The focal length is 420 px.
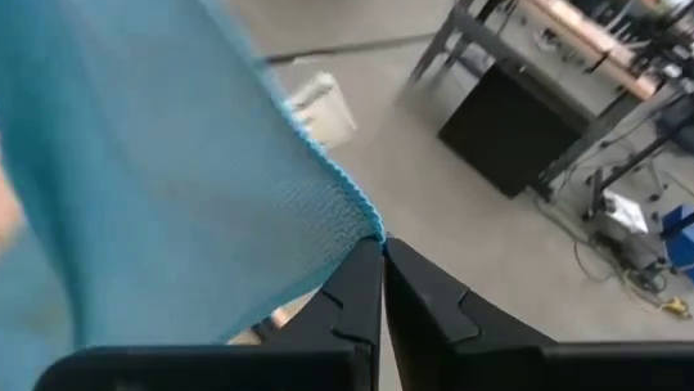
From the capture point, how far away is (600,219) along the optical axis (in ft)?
9.337

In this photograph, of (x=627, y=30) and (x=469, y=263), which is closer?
(x=469, y=263)

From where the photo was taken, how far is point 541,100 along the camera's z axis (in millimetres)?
2237

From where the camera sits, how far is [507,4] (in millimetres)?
2747

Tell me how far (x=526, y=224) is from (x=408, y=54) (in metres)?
1.660

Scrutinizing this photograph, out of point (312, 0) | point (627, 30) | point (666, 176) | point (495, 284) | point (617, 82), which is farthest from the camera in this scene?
point (666, 176)

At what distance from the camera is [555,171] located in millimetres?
2576

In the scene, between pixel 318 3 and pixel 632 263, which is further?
pixel 318 3

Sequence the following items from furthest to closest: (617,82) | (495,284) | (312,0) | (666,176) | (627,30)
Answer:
(666,176) > (312,0) > (627,30) > (617,82) > (495,284)

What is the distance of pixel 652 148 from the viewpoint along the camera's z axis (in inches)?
105.91

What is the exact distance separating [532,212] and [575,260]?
14.52 inches

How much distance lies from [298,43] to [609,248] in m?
2.481

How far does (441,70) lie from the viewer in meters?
3.243

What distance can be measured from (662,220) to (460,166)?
186.9 cm

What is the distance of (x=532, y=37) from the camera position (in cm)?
323.8

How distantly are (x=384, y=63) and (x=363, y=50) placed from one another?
187 mm

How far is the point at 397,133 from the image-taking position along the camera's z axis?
2.544m

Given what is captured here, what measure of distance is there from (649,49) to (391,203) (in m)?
2.016

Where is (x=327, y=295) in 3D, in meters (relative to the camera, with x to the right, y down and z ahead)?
(-0.003, 0.017, 0.072)

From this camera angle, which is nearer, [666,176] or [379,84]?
[379,84]

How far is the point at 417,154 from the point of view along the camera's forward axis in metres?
2.481

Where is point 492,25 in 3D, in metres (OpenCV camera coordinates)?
(1.077, -1.256, 3.015)

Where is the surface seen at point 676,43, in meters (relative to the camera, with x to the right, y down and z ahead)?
(2.056, -0.948, 2.521)
